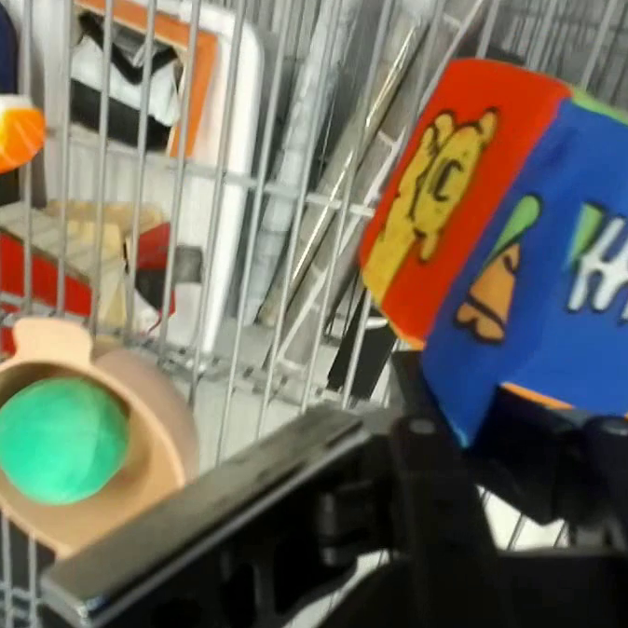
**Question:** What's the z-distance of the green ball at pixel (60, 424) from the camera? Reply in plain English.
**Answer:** Its depth is about 32.1 cm.

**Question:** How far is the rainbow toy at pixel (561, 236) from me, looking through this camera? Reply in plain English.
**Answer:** I'd say 13.6 cm.

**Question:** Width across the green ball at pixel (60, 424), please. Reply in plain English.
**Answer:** Probably around 6.6 cm.

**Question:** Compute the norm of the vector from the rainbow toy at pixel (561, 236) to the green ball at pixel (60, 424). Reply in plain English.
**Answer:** roughly 25.9 cm

